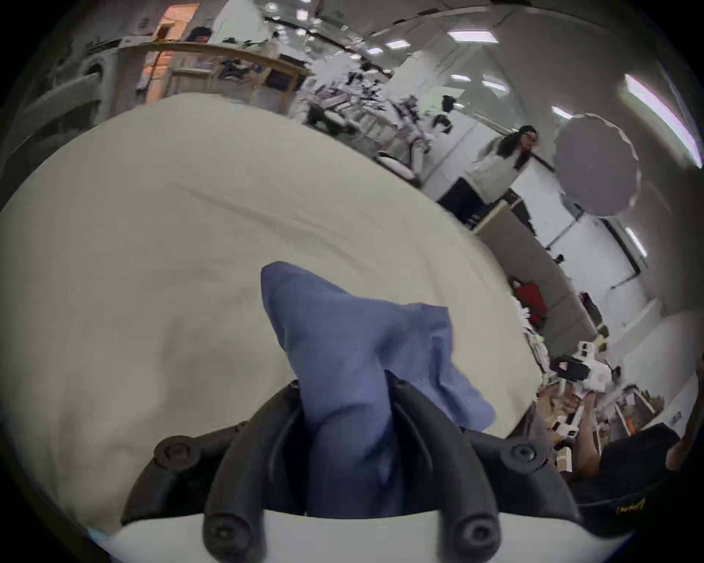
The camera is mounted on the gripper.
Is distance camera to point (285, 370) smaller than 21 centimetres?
yes

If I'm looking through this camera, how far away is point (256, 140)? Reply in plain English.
In this image, the depth of point (256, 140) is roughly 39.6 centimetres.

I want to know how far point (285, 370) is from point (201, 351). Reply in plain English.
Measured in 3D, the distance from point (285, 370) to point (201, 351) is 6.7 centimetres.

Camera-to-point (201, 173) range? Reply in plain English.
Relative to the camera, point (201, 173) sits at a depth of 23.0 centimetres.

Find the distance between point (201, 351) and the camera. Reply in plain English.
From where the picture was taken, point (201, 351) is about 12.1 centimetres away.

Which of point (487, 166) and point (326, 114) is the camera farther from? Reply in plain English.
Of point (487, 166) and point (326, 114), the one sitting further away is point (326, 114).

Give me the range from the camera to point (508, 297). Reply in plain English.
Point (508, 297) sits 85.1 centimetres from the camera.

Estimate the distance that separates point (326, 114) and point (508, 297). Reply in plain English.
Point (326, 114) and point (508, 297) sit about 350.8 centimetres from each other.

